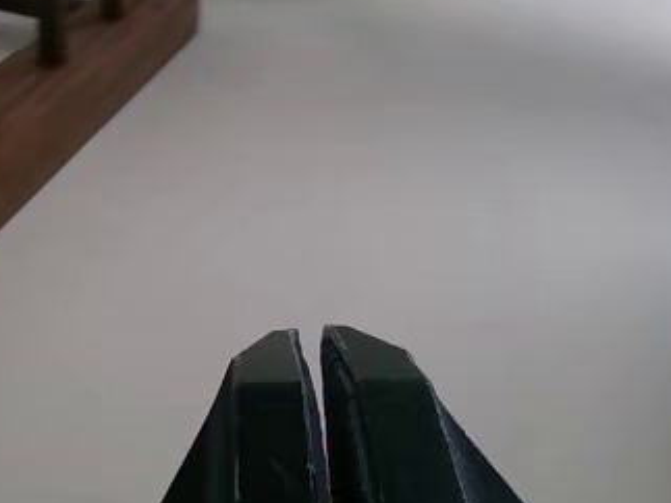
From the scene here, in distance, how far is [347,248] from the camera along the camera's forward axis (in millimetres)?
197

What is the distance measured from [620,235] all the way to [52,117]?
14.6cm

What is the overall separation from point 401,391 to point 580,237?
147 mm

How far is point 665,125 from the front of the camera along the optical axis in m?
0.278

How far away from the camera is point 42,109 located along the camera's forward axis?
0.191m

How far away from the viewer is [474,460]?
7.6cm

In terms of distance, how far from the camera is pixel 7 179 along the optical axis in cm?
17.9

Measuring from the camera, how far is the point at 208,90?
252 millimetres

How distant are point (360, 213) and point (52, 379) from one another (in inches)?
3.60

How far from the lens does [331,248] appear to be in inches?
7.72

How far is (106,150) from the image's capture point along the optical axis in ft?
0.705

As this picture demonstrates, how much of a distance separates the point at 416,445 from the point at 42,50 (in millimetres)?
171

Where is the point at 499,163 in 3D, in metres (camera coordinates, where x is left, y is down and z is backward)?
(-0.046, -0.025, -0.241)

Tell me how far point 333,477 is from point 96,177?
14.4cm

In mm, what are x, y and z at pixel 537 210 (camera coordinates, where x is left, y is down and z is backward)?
(-52, -10, -223)

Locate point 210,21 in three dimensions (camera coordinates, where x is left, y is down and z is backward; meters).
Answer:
(0.045, -0.083, -0.294)

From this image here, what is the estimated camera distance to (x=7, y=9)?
0.261 metres
